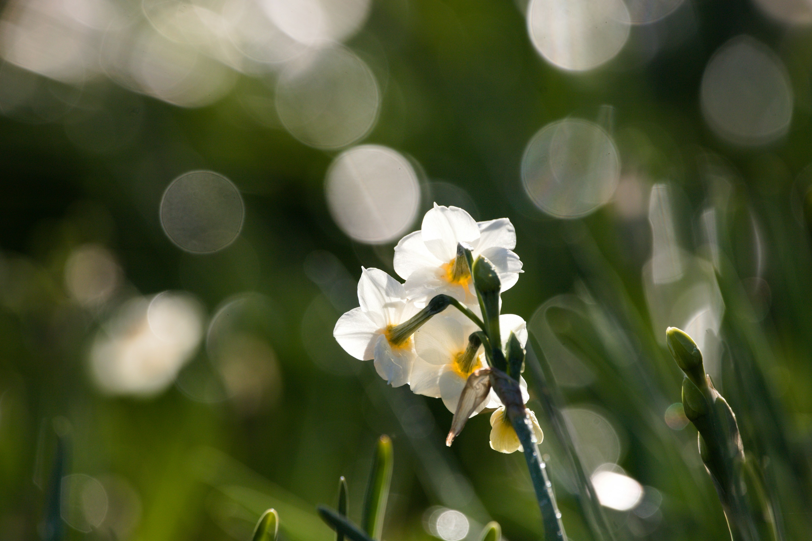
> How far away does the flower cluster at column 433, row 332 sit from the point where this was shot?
21.2 centimetres.
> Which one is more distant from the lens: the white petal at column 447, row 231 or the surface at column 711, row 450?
The white petal at column 447, row 231.
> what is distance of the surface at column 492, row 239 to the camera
21.7 centimetres.
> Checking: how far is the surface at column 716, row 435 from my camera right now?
17.5 centimetres.
